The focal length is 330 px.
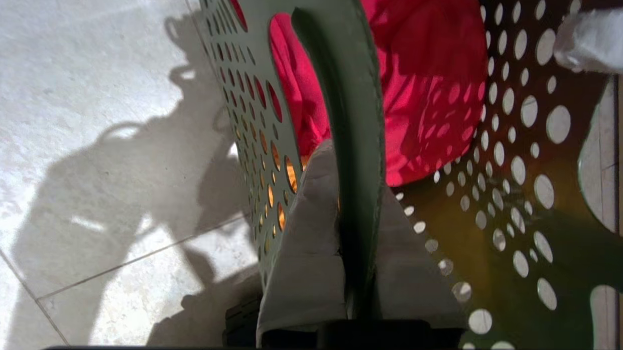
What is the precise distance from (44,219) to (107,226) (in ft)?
0.255

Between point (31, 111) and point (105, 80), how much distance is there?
0.329 feet

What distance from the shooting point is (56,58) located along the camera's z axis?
435mm

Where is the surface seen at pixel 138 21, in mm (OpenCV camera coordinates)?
(-244, -217, 458)

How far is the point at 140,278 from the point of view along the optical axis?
508 mm

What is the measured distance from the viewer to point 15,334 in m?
0.467

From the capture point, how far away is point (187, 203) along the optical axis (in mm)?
514

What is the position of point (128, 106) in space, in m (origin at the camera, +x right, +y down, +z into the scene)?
(-0.264, -0.100, 0.470)

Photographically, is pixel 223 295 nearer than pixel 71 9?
No

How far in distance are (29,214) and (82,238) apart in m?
0.071

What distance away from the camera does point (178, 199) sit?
50.9 cm

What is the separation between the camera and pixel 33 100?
434 millimetres

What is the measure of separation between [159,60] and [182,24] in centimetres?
6.2

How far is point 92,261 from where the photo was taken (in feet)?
1.585

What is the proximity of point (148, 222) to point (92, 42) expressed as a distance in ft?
0.870

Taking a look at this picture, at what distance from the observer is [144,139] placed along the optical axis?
0.482 metres

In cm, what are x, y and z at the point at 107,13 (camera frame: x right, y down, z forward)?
(-27.9, -22.2, 44.6)

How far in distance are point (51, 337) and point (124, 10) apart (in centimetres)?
49.1

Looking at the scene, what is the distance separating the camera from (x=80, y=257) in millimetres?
477
